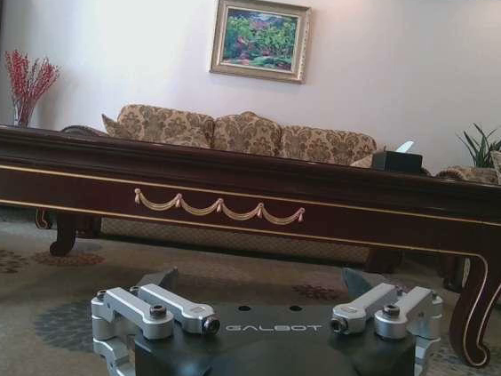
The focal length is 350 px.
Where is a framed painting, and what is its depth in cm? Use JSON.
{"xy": [259, 39], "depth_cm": 298.9}
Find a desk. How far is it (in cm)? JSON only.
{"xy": [232, 170], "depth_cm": 91.7}
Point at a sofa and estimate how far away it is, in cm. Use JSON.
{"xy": [232, 135], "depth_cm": 271.9}
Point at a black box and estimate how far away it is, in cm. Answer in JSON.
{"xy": [397, 160], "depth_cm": 111.5}
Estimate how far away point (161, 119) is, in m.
2.703
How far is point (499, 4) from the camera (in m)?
3.026
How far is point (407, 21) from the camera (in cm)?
301.0
